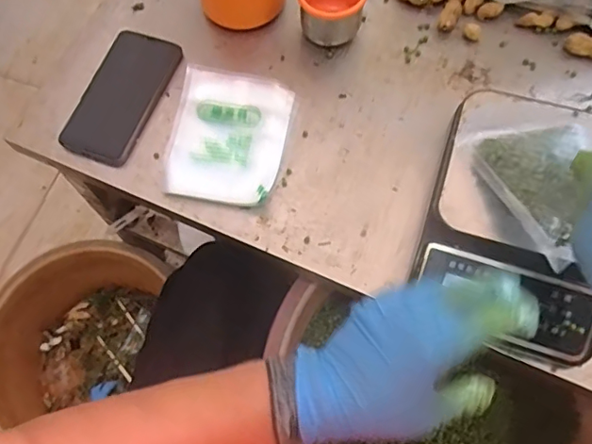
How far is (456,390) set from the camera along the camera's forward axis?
1.136 ft

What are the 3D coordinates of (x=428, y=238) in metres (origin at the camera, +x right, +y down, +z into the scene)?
(0.112, 0.015, 0.461)

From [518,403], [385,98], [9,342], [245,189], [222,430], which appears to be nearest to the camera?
[222,430]

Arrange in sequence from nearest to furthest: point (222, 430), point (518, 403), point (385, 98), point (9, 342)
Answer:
point (222, 430)
point (385, 98)
point (518, 403)
point (9, 342)

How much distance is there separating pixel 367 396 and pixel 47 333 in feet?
2.466

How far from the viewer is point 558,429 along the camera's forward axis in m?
0.619

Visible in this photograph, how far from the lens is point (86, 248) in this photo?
0.846m

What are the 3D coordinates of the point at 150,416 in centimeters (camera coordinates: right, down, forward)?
(-9.3, 12.4, 33.1)

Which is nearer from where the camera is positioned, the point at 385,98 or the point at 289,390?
the point at 289,390

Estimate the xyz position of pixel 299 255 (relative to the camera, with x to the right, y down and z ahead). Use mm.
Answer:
(3, 31, 489)

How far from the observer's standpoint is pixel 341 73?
579mm

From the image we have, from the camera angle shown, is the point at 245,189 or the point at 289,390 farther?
the point at 245,189

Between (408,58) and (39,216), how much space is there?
80.2 centimetres

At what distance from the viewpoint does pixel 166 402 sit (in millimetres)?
336

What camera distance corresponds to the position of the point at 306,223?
19.77 inches

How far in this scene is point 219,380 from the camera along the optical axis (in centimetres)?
33.9

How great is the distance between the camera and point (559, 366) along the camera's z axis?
0.444m

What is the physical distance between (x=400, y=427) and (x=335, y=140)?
0.298 meters

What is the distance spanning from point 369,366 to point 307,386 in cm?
4.1

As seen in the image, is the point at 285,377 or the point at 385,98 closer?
the point at 285,377

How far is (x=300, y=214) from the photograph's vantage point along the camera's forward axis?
507 millimetres

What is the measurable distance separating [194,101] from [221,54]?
8.0cm

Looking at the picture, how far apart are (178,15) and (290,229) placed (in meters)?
0.302
